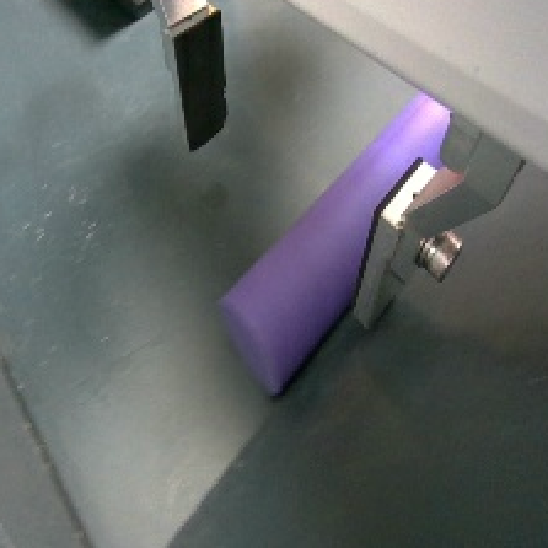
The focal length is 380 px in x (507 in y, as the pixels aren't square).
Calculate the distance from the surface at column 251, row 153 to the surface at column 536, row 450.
15.8 centimetres

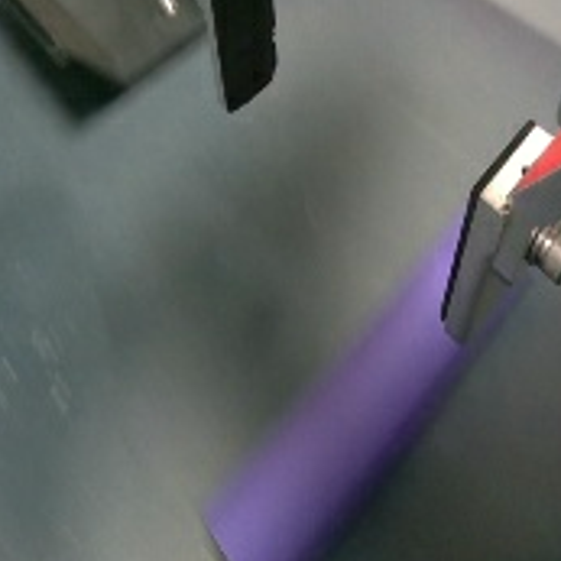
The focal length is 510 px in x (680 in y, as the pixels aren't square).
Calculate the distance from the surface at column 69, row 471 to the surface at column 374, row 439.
11.5 centimetres

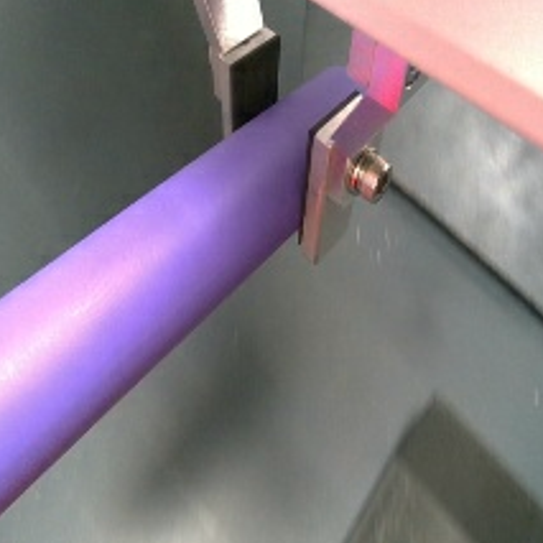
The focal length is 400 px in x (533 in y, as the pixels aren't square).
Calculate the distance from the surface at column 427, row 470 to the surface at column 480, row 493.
3.0 centimetres

